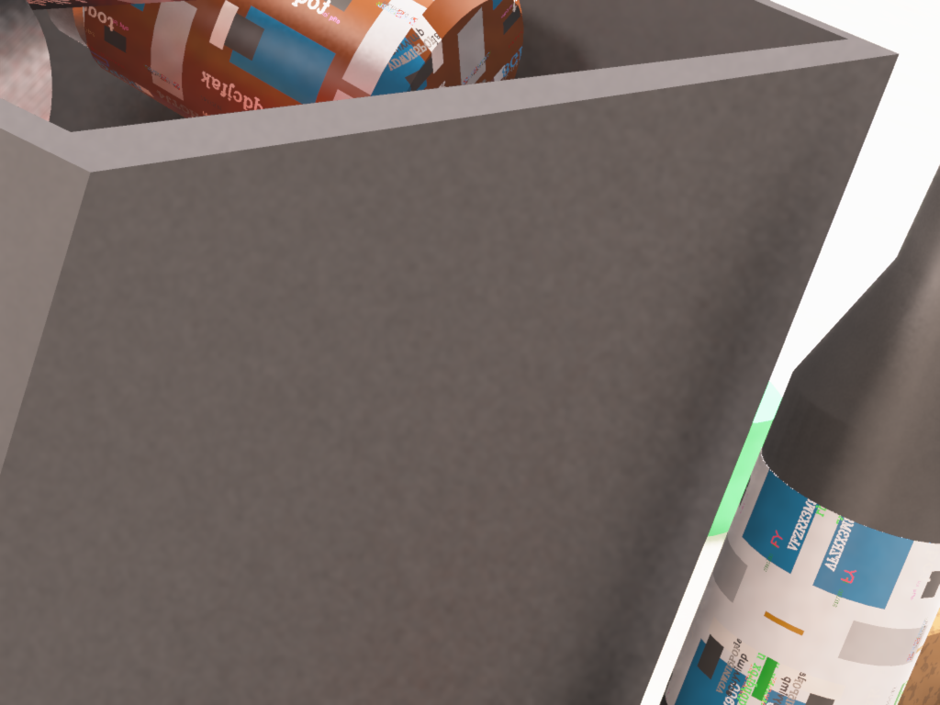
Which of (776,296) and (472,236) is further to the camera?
(776,296)

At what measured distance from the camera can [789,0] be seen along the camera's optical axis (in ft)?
7.774

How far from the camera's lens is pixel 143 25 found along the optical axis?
678mm

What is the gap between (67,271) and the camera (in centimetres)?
34.5

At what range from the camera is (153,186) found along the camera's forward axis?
356mm

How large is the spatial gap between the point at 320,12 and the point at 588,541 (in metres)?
0.154

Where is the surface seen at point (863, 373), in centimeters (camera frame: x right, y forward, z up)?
(10.1, 64.4, -0.5)

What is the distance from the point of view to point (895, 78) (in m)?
2.138

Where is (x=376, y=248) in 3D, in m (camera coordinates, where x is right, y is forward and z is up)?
(-0.016, 0.435, 0.018)

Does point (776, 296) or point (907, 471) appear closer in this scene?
point (907, 471)

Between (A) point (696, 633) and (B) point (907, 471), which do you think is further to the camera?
(A) point (696, 633)

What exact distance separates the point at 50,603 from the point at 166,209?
0.066 meters

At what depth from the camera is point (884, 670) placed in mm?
663

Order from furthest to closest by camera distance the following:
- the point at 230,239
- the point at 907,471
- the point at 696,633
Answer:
the point at 696,633 → the point at 907,471 → the point at 230,239

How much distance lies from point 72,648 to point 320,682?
0.114 metres

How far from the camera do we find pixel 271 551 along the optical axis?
45.2 cm

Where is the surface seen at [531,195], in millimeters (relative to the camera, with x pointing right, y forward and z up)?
(12, 491, 31)

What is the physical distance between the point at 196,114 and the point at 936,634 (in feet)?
0.959

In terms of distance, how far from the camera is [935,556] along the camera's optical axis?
65.3 centimetres

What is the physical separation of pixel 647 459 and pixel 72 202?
326mm

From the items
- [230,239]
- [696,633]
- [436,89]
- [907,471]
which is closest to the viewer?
[230,239]

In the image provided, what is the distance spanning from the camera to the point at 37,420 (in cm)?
35.6

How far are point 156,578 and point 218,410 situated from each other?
0.031m
